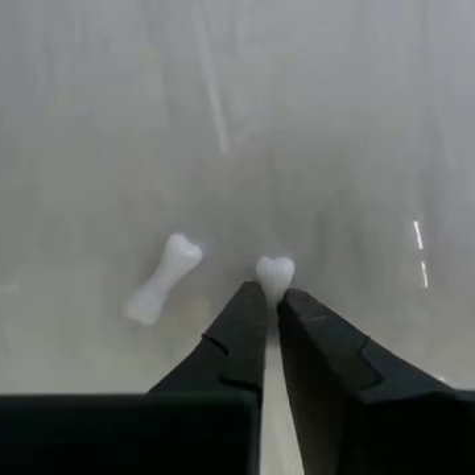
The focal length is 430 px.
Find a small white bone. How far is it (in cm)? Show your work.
Pixel: (275, 275)
Opposite edges: (275, 257), (275, 310)
Apparent size = 310 - 257 = 53 px
Real size ≈ 1.3 cm
Depth = focal length * real size / apparent size = 430 * 1.3 / 53 = 10.5 cm
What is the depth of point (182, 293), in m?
0.106
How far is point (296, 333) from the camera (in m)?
0.086
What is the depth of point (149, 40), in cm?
9.9
